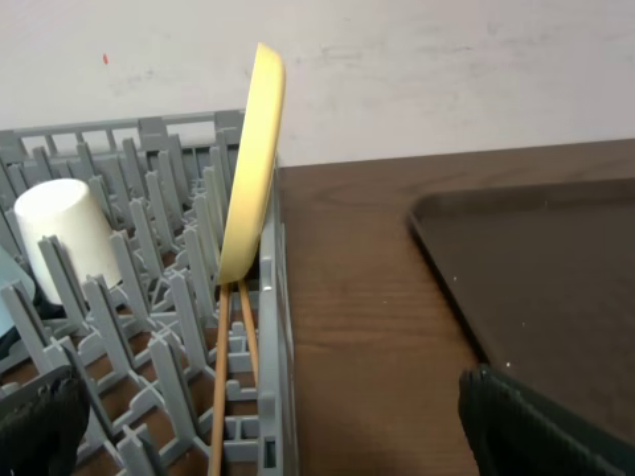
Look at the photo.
### What's the z-distance of the grey dish rack located at <158, 179> from the camera?
39.9 centimeters

### How do I reposition the tool tip sideways and up or down so it's aimed at the pale yellow plate located at <261, 126>?
0.4 centimeters left, 2.1 centimeters up

### how far is the white cup located at <56, 209> in front of gripper along the direction its pointing
22.6 centimeters

### I need to line up with the white cup located at <56, 209>. How far sideways?
15.9 centimeters left

### remaining fingertip advance to the pale yellow plate located at <261, 126>?
18.2 centimeters

### By how much, and which way, is the grey dish rack located at <158, 179> off to the side of the gripper?
10.3 centimeters left

